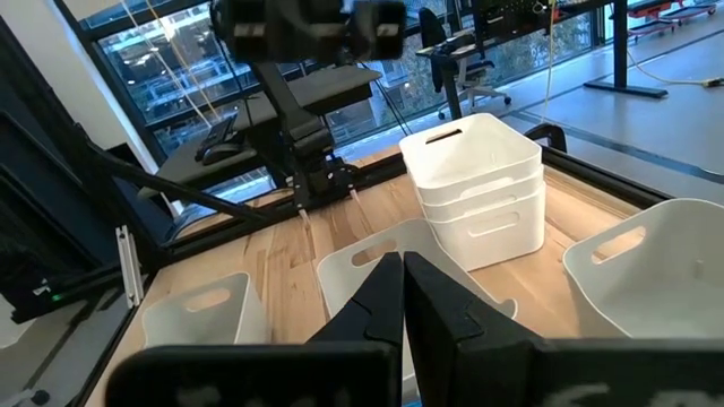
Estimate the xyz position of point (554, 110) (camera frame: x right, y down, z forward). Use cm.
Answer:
(155.3, -77.5, 303.9)

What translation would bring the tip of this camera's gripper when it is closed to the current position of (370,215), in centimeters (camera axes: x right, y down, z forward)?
(-0.8, 0.4, 53.9)

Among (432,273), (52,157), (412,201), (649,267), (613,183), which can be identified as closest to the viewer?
(432,273)

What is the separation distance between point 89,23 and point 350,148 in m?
2.340

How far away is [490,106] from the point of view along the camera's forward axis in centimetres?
354.2

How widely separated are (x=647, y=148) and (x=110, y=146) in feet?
12.846

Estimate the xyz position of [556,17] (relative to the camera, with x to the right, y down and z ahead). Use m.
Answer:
(1.176, -1.168, 2.278)

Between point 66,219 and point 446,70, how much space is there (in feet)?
9.504

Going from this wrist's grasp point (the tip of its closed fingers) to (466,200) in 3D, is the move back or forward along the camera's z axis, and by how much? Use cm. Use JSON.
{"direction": "forward", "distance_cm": 28.4}

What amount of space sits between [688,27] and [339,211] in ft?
15.038

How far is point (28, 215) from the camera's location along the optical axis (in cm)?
222.6

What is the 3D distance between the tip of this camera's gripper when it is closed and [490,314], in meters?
0.044

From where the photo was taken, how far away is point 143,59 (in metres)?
3.053

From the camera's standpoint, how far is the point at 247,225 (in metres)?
0.731

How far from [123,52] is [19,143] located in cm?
114.0

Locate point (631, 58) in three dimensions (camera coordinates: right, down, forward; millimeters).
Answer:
(2414, -1330, 3322)

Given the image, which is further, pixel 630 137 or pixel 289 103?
pixel 630 137

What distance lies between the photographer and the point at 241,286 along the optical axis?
0.446 metres

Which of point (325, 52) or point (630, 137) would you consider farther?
point (630, 137)

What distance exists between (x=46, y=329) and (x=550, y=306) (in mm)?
3099

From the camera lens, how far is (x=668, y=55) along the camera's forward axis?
3157mm

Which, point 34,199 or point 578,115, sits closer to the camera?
point 34,199

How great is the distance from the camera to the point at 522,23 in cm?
220.9

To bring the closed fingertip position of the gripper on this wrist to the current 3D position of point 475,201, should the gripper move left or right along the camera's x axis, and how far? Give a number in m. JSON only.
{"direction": "right", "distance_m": 0.105}

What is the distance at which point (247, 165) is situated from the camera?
3.503ft

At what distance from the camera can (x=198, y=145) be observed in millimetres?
1319

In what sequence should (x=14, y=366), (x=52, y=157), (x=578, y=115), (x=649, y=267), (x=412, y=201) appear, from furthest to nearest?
(x=578, y=115) → (x=52, y=157) → (x=14, y=366) → (x=412, y=201) → (x=649, y=267)
